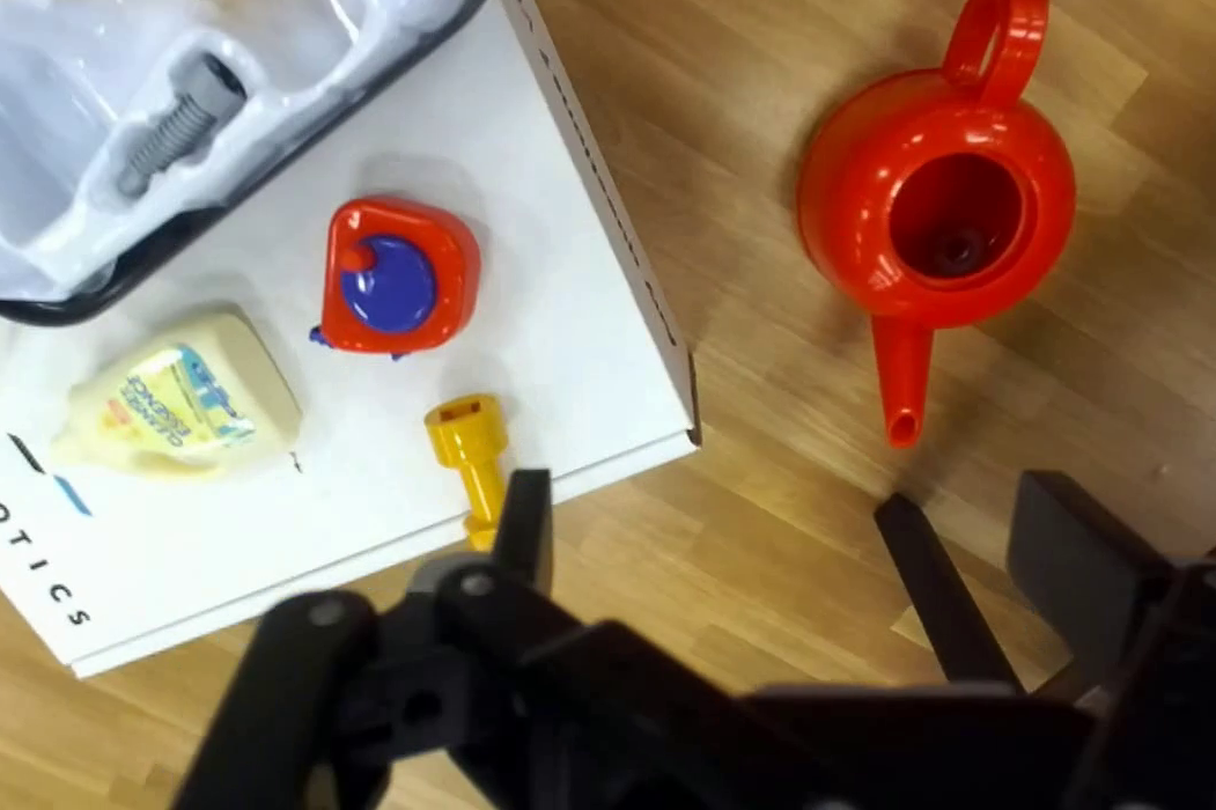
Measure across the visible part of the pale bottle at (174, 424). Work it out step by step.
Real size ≈ 5.8 cm
Endpoints: (141, 344), (197, 478)
Size in pixels = √((197 - 141)² + (478 - 344)²) = 145 px
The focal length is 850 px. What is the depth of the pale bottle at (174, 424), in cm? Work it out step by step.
Distance = focal length × real size / size in pixels = 850 × 5.8 / 145 = 34.0 cm
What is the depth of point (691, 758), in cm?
7.8
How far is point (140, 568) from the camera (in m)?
0.386
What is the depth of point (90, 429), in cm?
32.9
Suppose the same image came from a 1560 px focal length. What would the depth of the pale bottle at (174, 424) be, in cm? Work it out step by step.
Distance = focal length × real size / size in pixels = 1560 × 5.8 / 145 = 62.4 cm
